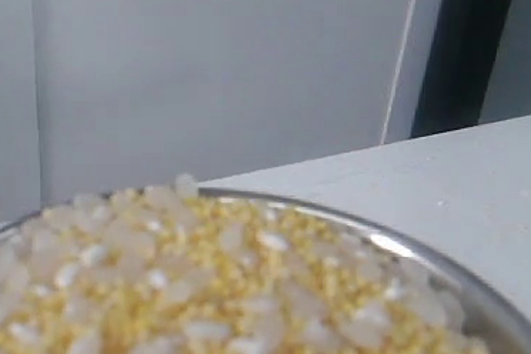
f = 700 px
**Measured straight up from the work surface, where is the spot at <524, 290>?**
About 0.000m.

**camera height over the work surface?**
About 0.156m.

